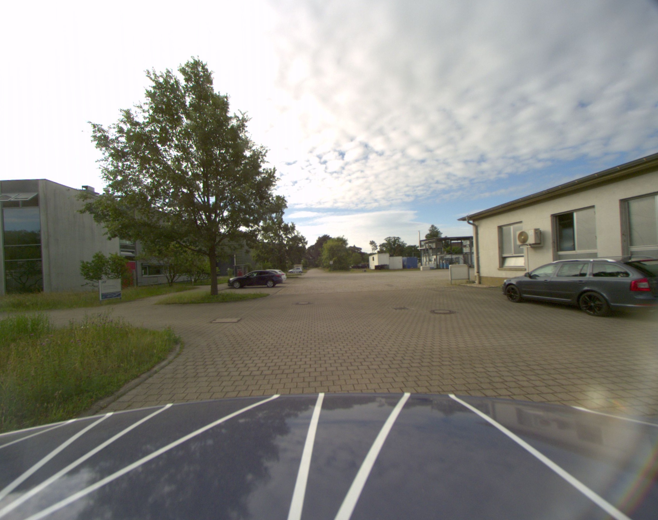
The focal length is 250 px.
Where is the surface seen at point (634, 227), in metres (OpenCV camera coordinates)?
(9.51, -1.00, 8.23)

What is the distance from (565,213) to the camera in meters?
10.2

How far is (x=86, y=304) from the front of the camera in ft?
39.4

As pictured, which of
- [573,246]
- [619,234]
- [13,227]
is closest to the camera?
[619,234]

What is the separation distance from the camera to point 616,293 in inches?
242

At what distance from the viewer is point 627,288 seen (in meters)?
6.13

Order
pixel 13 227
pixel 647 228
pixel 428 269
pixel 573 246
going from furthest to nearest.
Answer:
pixel 428 269
pixel 13 227
pixel 573 246
pixel 647 228

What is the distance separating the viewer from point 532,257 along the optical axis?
11.8 metres

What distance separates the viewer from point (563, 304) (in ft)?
24.6

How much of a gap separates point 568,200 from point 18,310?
24289 millimetres

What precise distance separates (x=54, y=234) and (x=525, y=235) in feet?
90.5

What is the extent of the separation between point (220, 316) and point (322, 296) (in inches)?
239

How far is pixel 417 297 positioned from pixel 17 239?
2641 cm

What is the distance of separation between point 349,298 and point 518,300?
292 inches

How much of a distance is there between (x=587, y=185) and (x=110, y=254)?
30.1 m

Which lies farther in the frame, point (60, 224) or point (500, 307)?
point (60, 224)

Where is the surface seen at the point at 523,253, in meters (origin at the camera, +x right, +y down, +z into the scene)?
(9.37, -0.27, 12.52)

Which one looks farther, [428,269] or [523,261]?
[428,269]

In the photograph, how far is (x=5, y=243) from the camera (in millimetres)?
16024

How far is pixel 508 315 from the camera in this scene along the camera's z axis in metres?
8.39

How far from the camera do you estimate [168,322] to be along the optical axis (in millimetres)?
8469

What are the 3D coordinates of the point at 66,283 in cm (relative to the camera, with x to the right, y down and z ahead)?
(-1836, 168, 1712)

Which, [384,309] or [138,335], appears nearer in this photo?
[138,335]
